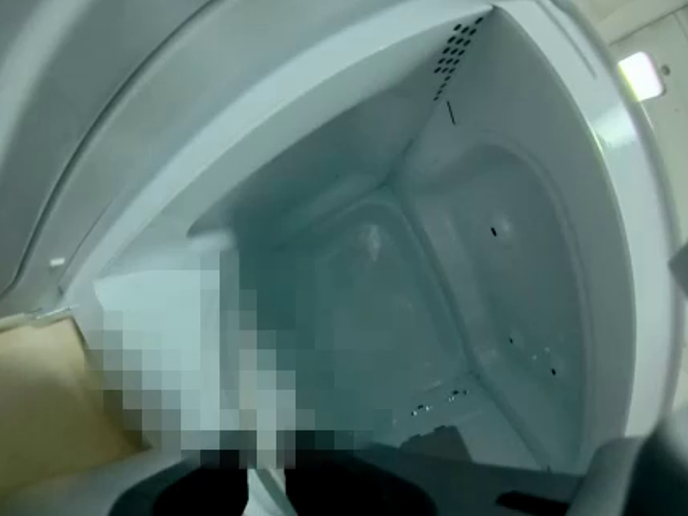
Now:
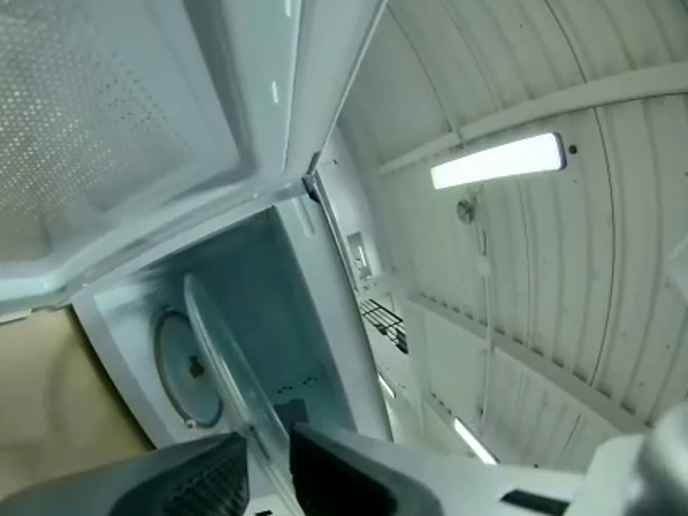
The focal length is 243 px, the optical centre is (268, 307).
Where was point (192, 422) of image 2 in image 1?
hidden
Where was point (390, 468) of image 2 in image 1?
on the gripper
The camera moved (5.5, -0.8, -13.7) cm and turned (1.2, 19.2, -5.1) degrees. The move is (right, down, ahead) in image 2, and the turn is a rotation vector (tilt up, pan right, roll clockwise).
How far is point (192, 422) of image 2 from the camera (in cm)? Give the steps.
Match in image 1: hidden, so can't triangulate
Estimated depth ≈ 27.7 cm
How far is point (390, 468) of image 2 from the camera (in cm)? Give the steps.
Match in image 1: it moves with the camera, so can't triangulate
Estimated depth ≈ 5.8 cm
